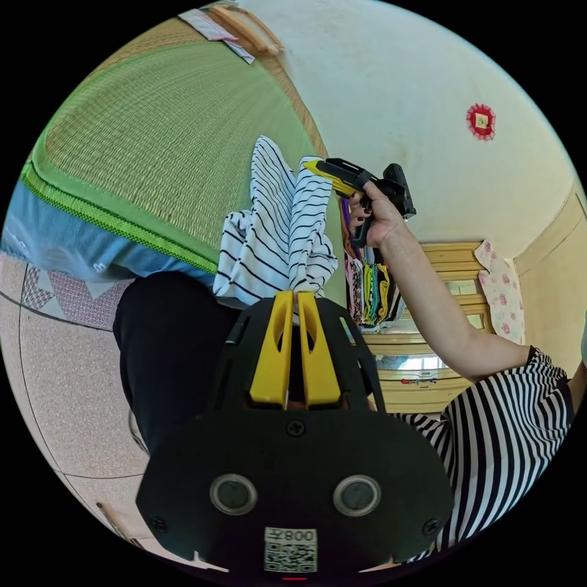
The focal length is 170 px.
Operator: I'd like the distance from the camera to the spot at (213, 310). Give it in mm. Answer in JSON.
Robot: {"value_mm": 275}
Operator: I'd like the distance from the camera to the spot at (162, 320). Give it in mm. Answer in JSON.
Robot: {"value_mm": 197}
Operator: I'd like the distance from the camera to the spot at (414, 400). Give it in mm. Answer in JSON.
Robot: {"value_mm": 1903}
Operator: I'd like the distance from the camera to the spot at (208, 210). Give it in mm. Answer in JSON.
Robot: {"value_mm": 252}
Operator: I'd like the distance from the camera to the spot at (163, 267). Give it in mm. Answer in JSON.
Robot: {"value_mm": 226}
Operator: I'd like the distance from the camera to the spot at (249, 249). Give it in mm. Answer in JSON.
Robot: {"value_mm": 300}
